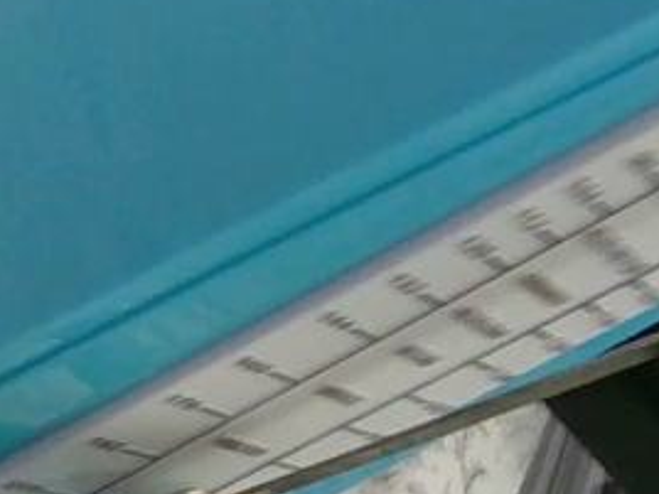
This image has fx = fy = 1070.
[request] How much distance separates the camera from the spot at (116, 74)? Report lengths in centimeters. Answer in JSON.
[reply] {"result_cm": 9.8}
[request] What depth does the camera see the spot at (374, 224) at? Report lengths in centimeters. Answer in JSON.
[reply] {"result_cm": 9.1}
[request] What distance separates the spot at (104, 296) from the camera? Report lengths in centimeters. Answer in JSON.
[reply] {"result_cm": 9.0}
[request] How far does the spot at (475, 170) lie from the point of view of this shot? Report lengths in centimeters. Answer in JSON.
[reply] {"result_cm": 8.9}
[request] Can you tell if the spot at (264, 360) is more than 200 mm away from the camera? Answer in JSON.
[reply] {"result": false}
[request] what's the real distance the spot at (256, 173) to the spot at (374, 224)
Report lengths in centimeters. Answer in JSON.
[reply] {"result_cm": 1.1}
